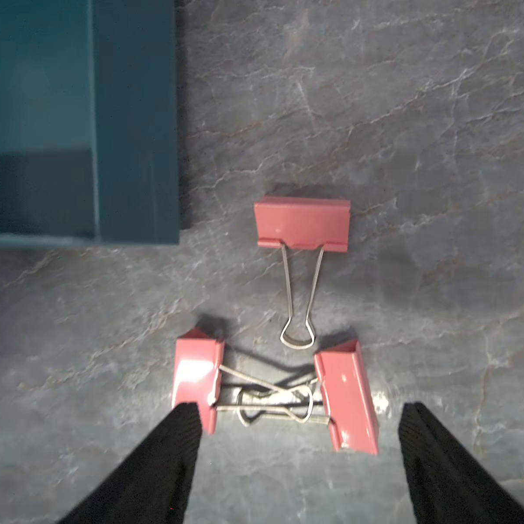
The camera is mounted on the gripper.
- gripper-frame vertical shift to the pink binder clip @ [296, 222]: Up: 32 millimetres.
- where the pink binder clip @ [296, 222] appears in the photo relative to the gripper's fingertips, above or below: Above.
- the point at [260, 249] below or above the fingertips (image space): Above.
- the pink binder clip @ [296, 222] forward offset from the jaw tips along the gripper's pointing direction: 86 millimetres.
